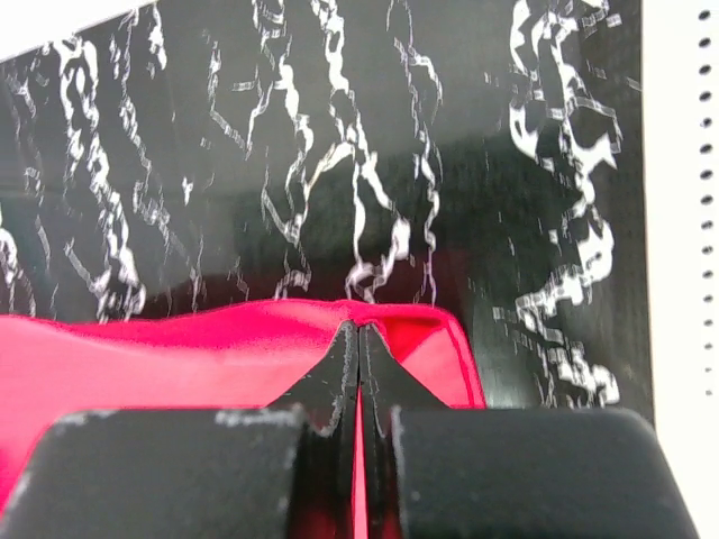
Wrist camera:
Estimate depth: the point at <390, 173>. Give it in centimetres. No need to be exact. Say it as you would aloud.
twenty-six centimetres

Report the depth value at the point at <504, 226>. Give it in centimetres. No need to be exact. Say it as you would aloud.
twenty-four centimetres

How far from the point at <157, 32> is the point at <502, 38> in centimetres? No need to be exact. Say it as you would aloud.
twenty-three centimetres

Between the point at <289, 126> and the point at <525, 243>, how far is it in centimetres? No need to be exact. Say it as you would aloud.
sixteen centimetres

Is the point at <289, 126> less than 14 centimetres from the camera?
no

